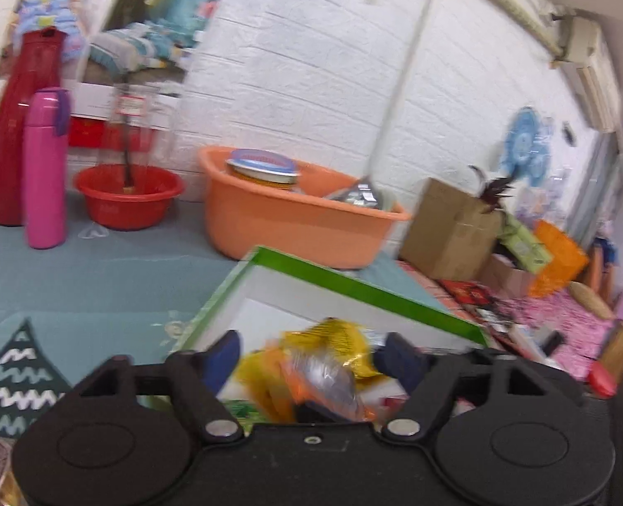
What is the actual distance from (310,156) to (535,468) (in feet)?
2.108

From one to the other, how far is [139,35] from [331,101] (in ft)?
1.306

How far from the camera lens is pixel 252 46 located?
0.459m

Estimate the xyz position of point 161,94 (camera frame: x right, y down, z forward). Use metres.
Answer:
(-0.247, -0.264, 0.414)

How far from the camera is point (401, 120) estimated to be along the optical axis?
66.9 cm

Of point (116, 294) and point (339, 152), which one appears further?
point (339, 152)

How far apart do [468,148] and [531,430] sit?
0.944 m

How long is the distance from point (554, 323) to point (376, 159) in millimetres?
882

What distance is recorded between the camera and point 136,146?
414 millimetres

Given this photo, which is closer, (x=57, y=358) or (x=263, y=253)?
(x=57, y=358)

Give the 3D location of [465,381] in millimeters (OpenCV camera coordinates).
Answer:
(45, 37, 76)

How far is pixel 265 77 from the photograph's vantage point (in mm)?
502

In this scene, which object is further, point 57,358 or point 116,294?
point 116,294

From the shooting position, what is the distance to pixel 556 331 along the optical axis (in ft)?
1.788

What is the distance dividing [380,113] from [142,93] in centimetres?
50.1

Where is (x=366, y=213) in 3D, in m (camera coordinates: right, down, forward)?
(0.072, -0.051, 0.398)

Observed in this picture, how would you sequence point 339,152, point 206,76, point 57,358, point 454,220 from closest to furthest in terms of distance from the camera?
point 57,358 < point 206,76 < point 339,152 < point 454,220

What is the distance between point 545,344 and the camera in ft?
1.835

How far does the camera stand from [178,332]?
262mm

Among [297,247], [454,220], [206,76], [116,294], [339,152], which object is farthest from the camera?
[454,220]

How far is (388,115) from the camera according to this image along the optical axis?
64.9cm

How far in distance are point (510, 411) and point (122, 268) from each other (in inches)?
14.69

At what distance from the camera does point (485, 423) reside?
0.053 meters
